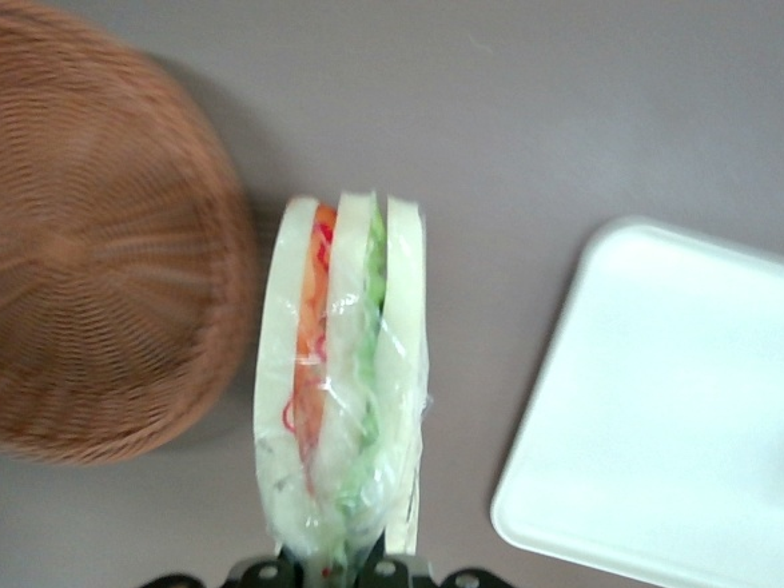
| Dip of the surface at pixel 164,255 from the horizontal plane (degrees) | 2 |
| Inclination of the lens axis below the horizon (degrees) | 78 |
